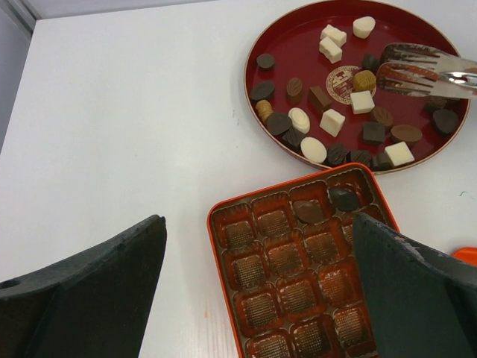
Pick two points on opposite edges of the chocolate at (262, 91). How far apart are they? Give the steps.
Actual span ≈ 3.7 cm
Edge pixels: (249, 96), (274, 87)
Apparent span = √((274 - 249)² + (96 - 87)²) = 27 px
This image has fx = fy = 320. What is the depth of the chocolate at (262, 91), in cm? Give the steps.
Depth = focal length × actual span / apparent span = 320 × 3.7 / 27 = 43.9 cm
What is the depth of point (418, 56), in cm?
30.3
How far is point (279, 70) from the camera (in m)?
0.470
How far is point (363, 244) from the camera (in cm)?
13.2
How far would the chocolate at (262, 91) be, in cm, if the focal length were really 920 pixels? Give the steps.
Depth = focal length × actual span / apparent span = 920 × 3.7 / 27 = 126.1 cm
